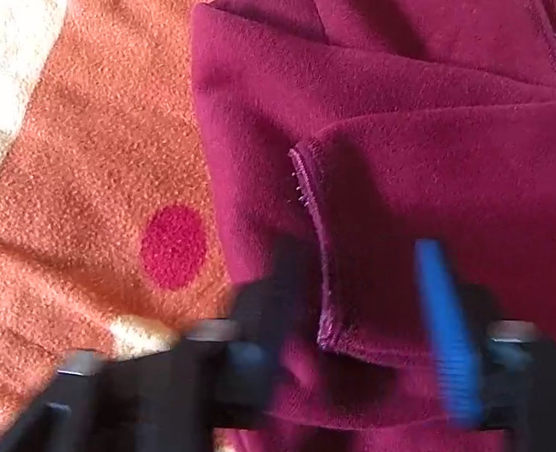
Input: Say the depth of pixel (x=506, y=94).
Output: 148 mm
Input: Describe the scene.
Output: A folded piece of plain, soft cloth with a stitched edge lies on a fuzzy patterned fabric. Parts of a dark gripper reach in from the bottom of the view.
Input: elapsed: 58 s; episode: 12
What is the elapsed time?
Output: 58 s
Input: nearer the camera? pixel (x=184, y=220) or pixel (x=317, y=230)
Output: pixel (x=317, y=230)
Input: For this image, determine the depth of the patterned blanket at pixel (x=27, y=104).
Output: 187 mm
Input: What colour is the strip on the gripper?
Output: Blue
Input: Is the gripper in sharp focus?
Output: No, it's blurry
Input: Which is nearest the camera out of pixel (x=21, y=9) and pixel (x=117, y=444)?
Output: pixel (x=117, y=444)
